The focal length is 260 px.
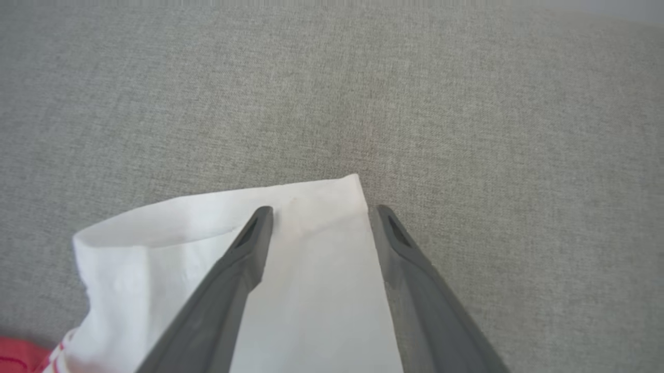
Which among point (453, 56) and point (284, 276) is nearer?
point (284, 276)

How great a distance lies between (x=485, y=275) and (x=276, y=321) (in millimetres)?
89

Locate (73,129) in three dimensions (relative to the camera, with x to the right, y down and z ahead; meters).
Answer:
(-0.128, -0.028, 0.121)

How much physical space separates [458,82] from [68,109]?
7.87 inches

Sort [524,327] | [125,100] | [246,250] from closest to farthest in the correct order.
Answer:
[246,250], [524,327], [125,100]

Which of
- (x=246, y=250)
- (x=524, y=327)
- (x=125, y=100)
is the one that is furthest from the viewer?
(x=125, y=100)

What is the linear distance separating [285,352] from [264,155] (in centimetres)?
8.3

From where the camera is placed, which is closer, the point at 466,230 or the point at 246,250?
the point at 246,250

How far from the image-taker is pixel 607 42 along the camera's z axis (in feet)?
0.46

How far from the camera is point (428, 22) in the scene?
0.463ft

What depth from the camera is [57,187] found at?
0.377ft

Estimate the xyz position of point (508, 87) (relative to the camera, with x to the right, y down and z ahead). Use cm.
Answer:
(9.1, -5.0, 12.9)

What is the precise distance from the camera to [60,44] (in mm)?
136

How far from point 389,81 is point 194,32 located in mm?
110

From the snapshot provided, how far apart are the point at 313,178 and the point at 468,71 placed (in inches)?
3.88

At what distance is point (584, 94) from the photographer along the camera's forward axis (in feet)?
0.42

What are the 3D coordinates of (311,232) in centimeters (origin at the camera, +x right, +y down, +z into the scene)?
(-0.8, 2.1, 10.9)

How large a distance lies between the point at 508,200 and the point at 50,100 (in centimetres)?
23.4

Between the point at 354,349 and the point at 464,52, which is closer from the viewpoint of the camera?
the point at 354,349

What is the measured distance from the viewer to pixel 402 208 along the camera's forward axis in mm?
113

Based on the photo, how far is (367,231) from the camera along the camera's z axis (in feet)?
0.36

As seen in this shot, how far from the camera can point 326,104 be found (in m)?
0.12

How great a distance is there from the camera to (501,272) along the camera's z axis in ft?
0.35
